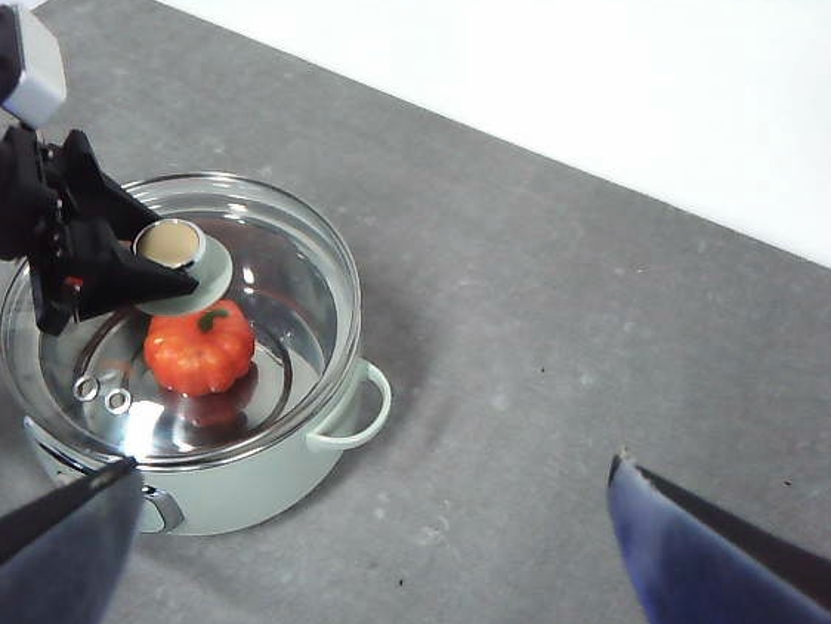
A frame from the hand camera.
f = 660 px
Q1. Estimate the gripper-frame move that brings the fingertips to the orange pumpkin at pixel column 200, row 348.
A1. left: 12.9 centimetres / down: 10.7 centimetres / forward: 33.9 centimetres

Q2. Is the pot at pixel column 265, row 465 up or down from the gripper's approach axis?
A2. down

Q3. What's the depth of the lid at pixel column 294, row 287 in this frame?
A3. 53.5 centimetres

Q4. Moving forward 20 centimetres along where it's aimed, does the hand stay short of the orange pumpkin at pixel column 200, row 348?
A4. yes

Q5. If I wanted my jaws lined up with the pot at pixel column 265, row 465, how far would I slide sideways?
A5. left: 7.2 centimetres

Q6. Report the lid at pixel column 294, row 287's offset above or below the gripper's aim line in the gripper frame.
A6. down: 7.9 centimetres

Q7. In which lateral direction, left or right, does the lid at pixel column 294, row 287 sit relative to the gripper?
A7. left

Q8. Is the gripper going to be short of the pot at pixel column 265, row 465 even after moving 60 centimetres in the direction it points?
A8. no

